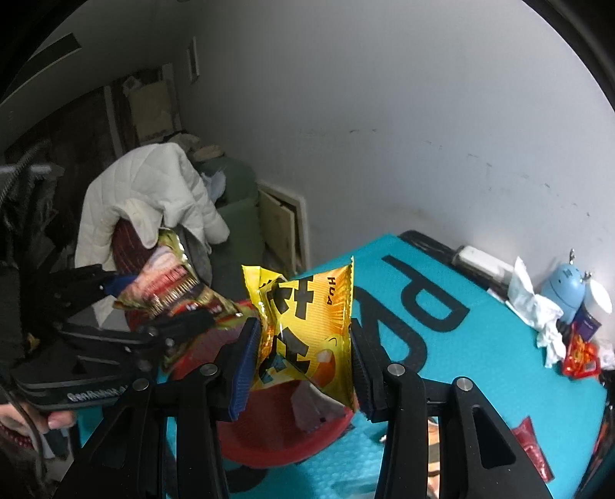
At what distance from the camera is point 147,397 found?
5.6cm

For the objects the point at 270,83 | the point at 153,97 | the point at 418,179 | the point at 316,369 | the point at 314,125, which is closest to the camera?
the point at 316,369

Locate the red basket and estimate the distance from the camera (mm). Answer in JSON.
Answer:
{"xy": [269, 441], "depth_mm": 181}

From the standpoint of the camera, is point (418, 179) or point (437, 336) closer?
point (437, 336)

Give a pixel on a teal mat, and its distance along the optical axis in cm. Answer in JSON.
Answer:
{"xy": [481, 365], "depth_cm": 21.3}

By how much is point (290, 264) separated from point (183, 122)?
98.35 inches

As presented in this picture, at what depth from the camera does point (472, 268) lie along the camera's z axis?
1.106 feet

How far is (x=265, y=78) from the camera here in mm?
692

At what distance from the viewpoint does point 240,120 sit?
1.00 metres

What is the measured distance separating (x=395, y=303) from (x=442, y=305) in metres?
0.07

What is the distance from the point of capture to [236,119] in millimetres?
1025

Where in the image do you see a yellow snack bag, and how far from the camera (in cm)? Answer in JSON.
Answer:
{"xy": [304, 326], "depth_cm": 9.9}

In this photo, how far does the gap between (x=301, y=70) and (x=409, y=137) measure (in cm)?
41.3

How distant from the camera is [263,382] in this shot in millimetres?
108

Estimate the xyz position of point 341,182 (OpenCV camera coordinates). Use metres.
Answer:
(0.109, -0.229, 0.641)

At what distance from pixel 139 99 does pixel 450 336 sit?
10.415ft

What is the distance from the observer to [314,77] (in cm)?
51.7

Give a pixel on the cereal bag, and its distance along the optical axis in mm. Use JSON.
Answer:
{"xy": [173, 284], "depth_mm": 137}

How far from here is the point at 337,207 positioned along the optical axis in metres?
0.70

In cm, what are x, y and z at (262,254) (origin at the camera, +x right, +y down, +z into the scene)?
(-20.4, -4.0, 119.9)

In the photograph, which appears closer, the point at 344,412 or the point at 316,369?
the point at 316,369
